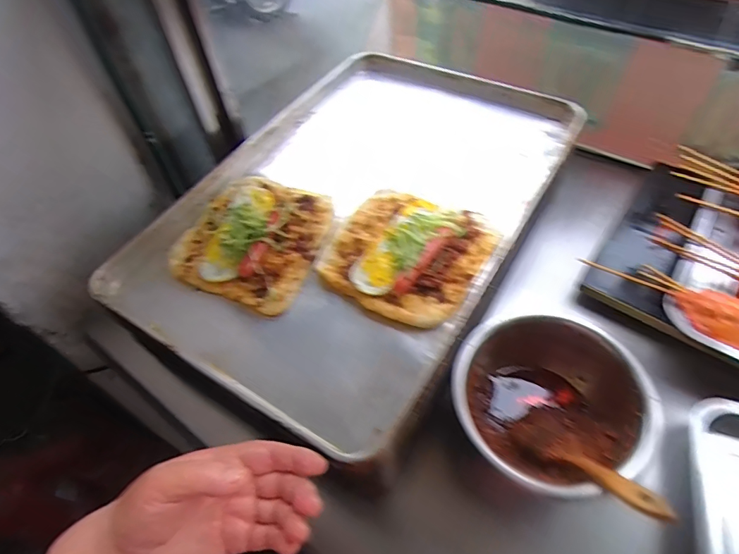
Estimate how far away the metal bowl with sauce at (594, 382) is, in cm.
49.0
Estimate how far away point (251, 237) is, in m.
0.55
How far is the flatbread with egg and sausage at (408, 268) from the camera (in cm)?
53.4
